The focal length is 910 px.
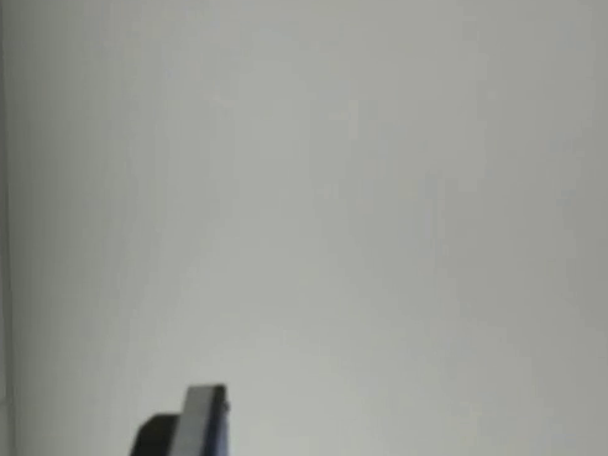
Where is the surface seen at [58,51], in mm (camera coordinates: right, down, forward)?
(-527, -377, 1990)

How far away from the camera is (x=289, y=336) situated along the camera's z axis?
188.1 cm

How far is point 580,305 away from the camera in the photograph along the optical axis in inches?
63.42

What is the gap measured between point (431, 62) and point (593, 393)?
2.180 feet

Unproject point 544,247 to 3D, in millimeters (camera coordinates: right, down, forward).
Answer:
(429, 37, 1625)

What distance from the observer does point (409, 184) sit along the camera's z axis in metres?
1.713

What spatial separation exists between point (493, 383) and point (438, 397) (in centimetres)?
11.7

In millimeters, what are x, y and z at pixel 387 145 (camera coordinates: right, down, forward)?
(156, -153, 1716)

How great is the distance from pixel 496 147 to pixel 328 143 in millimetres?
325

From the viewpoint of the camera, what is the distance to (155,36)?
1.881 m

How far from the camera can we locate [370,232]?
1764mm

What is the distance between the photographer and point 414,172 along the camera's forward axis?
1.705 m

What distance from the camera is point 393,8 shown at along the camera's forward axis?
1.662 meters

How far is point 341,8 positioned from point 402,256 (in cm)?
47.3

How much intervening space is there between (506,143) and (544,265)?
227mm

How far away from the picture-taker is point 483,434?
1728 millimetres

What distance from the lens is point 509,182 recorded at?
163.1cm

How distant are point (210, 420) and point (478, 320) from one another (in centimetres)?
160.2
